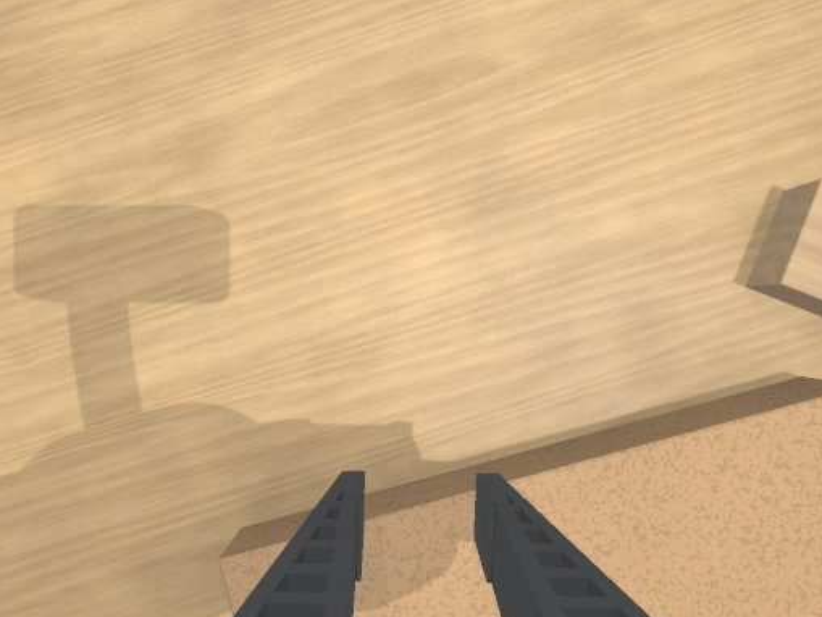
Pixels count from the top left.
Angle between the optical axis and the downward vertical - 1°
